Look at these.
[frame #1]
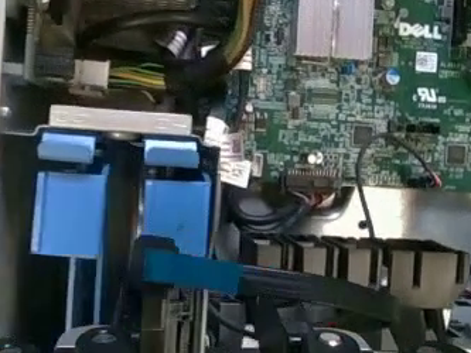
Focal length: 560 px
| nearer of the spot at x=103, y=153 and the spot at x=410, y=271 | spot at x=103, y=153 |
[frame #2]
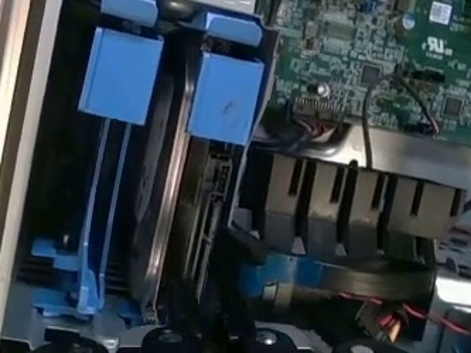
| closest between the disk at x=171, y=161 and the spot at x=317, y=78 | disk at x=171, y=161 |
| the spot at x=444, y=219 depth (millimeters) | 280 |
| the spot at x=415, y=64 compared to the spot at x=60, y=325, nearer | spot at x=60, y=325 |
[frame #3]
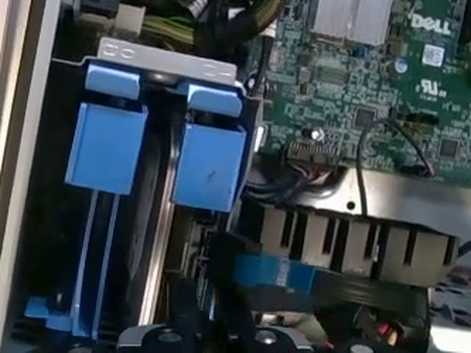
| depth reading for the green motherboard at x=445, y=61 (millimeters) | 352 |
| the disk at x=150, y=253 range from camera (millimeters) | 189 |
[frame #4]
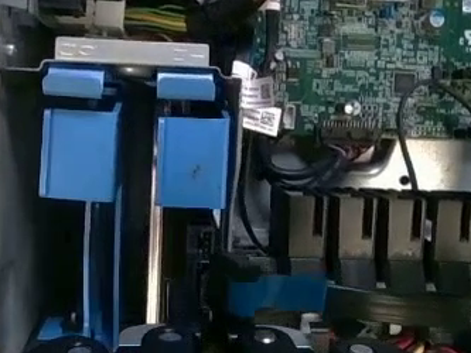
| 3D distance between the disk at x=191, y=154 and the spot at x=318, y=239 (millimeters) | 96 |
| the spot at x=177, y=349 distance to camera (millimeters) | 104 |
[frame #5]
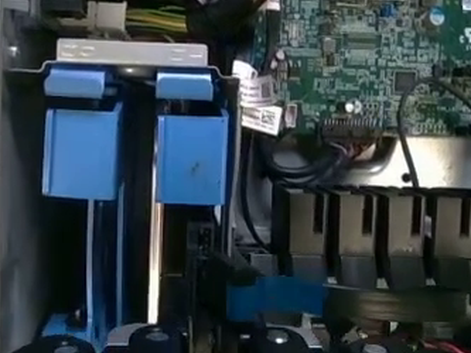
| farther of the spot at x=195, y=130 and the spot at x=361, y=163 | spot at x=361, y=163 |
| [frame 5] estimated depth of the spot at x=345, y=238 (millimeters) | 242 |
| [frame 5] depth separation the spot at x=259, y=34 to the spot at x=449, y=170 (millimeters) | 86 |
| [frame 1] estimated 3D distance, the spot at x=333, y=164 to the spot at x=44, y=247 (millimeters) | 202 |
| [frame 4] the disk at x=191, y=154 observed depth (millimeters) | 161 |
